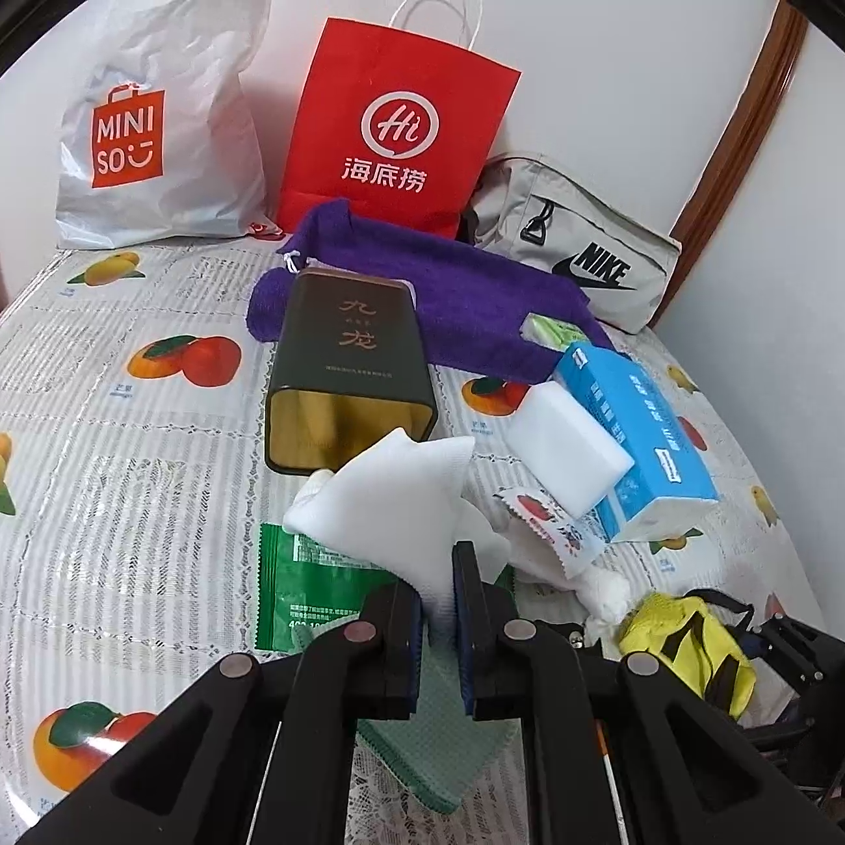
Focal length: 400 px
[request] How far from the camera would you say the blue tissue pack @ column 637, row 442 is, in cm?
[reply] about 23.9 cm
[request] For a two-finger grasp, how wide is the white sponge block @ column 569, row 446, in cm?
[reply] about 5.4 cm
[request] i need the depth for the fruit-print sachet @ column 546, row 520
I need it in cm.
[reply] about 21.9 cm
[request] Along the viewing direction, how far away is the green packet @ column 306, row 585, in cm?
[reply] about 15.7 cm
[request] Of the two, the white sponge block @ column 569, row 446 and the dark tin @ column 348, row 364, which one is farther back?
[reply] the white sponge block
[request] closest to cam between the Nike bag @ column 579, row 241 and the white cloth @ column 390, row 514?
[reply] the white cloth
